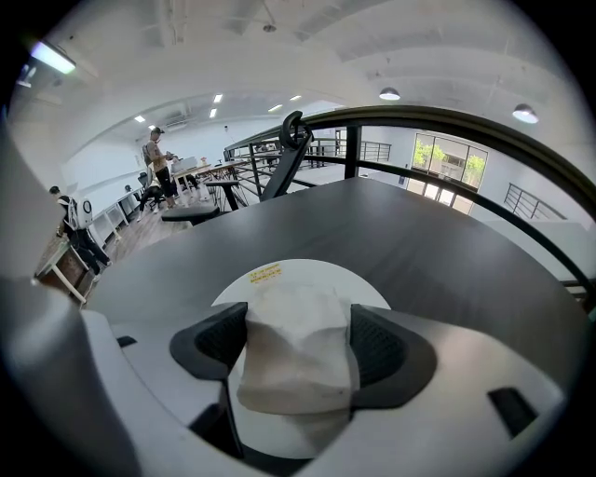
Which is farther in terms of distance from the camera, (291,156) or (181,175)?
(181,175)

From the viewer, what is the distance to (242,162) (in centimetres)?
156.5

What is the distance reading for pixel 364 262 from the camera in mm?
159

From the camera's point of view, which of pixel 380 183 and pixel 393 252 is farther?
pixel 380 183

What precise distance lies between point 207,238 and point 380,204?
1.172 feet

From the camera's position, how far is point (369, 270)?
148 mm

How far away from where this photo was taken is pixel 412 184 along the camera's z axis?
596.6cm

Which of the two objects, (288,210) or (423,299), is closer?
(423,299)

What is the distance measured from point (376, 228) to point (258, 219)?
0.210m

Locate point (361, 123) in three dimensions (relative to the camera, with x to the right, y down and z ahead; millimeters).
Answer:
(256, -455, 446)

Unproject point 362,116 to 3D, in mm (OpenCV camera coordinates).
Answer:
(250, -462, 417)

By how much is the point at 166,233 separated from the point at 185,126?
5887 millimetres

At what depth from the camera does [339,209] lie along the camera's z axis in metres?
0.273

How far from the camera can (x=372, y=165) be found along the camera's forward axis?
521 mm

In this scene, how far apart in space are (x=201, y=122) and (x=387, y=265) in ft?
25.069

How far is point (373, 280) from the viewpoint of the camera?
0.447 feet

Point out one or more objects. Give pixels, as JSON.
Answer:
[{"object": "white folded tissue pack", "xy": [299, 359]}]

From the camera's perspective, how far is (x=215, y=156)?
211.08 inches
